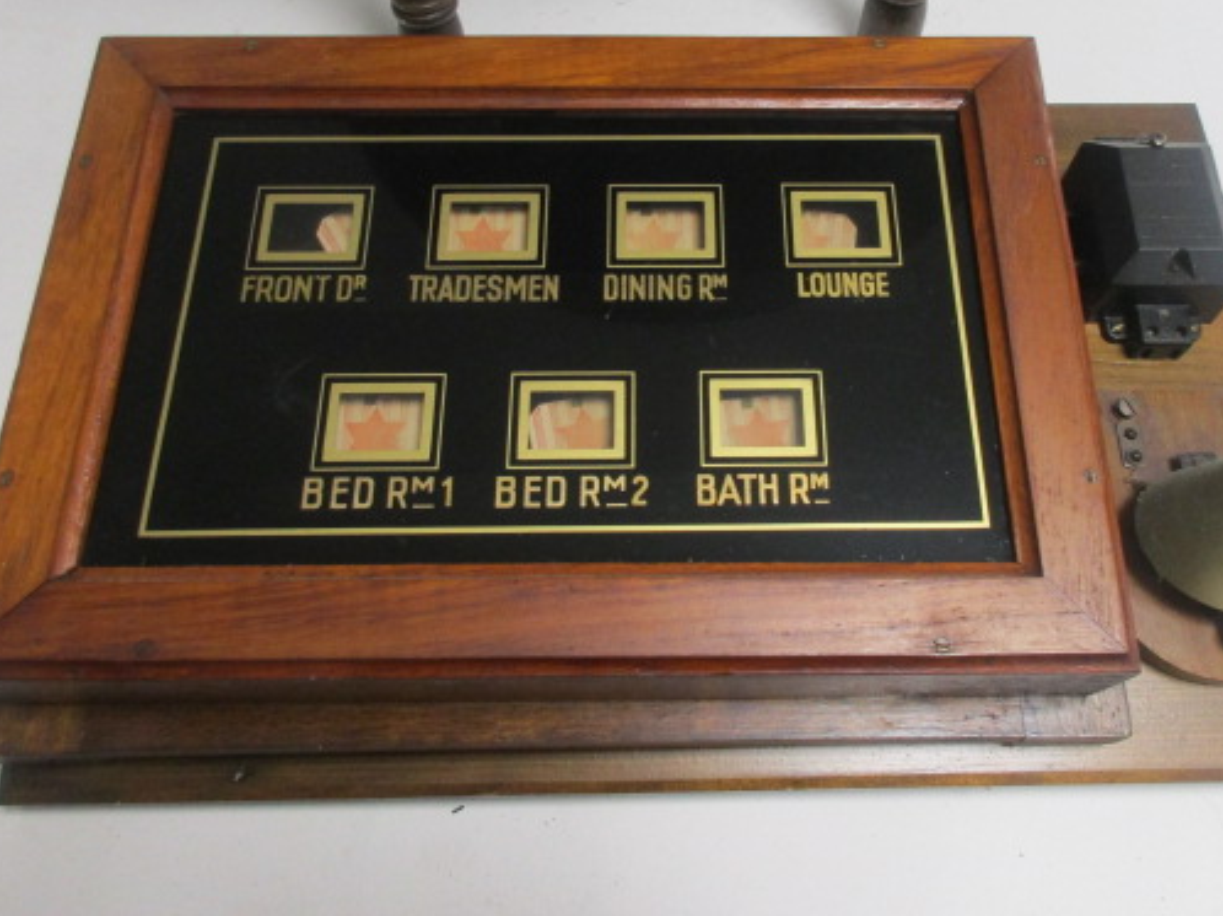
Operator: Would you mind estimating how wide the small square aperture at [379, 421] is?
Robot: 3.7 cm
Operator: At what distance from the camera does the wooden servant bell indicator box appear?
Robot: 56.7 cm
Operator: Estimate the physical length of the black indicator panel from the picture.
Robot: 26.3 cm
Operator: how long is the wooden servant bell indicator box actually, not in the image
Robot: 36.5 cm
